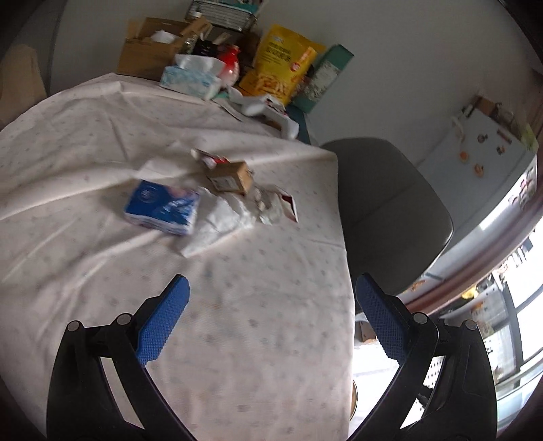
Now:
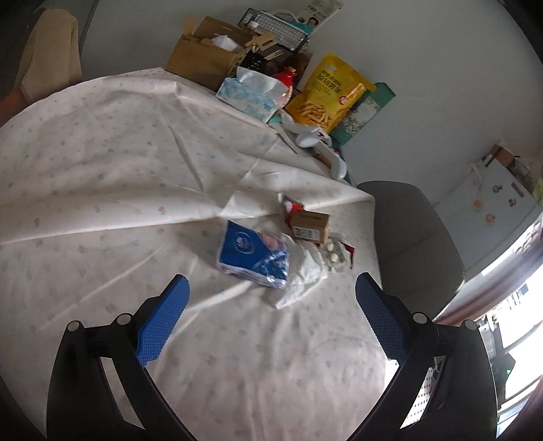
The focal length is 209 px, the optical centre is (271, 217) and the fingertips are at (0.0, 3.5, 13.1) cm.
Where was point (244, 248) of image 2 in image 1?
[148, 198]
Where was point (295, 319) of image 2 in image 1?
[207, 268]
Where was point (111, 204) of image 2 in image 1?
[52, 181]
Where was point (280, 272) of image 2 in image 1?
[182, 217]
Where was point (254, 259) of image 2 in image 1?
[153, 206]
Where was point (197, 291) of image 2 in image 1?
[108, 241]
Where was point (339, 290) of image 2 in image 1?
[274, 242]
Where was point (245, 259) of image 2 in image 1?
[147, 207]
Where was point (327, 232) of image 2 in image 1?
[245, 179]
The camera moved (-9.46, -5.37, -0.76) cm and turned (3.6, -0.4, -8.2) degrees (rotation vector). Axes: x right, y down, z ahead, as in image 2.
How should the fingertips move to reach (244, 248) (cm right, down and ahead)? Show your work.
In image 1: (148, 198)
Lens distortion: too large to triangulate
Depth by eye: about 19.4 cm
Right of the camera = (x - centre x) * depth / focal length = (244 - 271) * 19.4 / 209 = -2.5 cm
Down from the camera = (y - centre y) * depth / focal length = (248 - 217) * 19.4 / 209 = 2.9 cm
From the fingertips = (right, down, depth) - fingertips = (-2.5, 2.9, 19.4) - (0.0, 3.5, 13.1) = (-2.5, -0.6, 6.3) cm
Between the fingers? no
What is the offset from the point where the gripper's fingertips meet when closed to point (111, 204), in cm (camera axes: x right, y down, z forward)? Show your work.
In image 1: (52, 181)
Lens distortion: too large to triangulate
Depth by eye: about 14.7 cm
Right of the camera: about -14.4 cm
Down from the camera: about -1.2 cm
From the fingertips = (right, down, depth) - fingertips = (-14.4, -1.2, 14.7) - (0.0, 3.5, 13.1) = (-14.4, -4.7, 1.6) cm
Between the fingers? no
